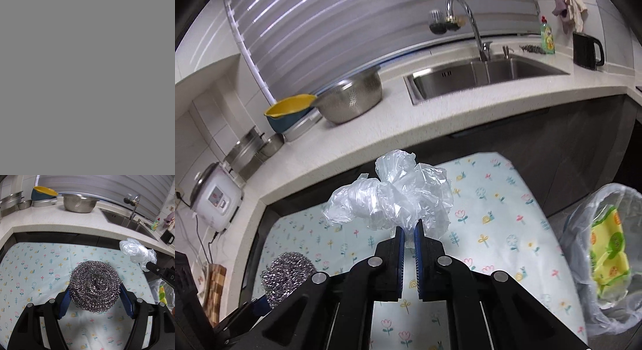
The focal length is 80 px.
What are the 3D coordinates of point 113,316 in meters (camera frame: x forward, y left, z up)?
(0.195, -0.072, -0.158)

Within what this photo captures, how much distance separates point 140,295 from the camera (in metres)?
0.251

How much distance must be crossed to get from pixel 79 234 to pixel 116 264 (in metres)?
0.226

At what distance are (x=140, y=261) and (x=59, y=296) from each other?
17.6cm

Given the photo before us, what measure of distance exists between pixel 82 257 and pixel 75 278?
219 millimetres

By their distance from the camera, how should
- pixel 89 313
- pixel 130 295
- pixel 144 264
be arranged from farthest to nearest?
1. pixel 89 313
2. pixel 144 264
3. pixel 130 295

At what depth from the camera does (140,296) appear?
0.810 feet

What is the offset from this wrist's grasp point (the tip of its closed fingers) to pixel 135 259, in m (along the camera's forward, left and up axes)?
(0.034, -0.096, 0.041)

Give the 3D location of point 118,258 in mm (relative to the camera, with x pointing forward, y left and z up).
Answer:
(360, -142, 16)

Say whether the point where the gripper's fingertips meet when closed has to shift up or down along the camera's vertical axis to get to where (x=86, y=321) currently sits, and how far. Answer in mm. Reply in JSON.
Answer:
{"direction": "down", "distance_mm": 121}

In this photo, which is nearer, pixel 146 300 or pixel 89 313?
pixel 89 313

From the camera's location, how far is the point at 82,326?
16.8 cm

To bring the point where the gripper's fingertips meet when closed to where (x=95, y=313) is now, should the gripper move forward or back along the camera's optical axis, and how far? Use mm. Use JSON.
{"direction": "forward", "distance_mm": 67}

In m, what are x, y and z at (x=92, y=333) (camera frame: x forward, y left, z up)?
(0.158, -0.007, -0.184)

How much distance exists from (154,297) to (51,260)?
465 mm

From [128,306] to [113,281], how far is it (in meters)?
0.041

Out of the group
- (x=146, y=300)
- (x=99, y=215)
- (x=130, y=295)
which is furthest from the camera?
(x=99, y=215)

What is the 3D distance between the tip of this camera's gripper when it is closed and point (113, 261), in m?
0.236

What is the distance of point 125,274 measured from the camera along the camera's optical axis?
304 mm

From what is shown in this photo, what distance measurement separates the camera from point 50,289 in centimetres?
22.0

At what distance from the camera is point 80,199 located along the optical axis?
39.4 cm

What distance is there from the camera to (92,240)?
0.431 metres

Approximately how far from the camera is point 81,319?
0.596 feet

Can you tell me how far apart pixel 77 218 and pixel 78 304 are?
44.0 cm

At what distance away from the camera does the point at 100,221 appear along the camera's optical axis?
439mm

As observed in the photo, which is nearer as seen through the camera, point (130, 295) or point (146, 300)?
point (130, 295)

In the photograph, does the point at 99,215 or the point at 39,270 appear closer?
the point at 39,270
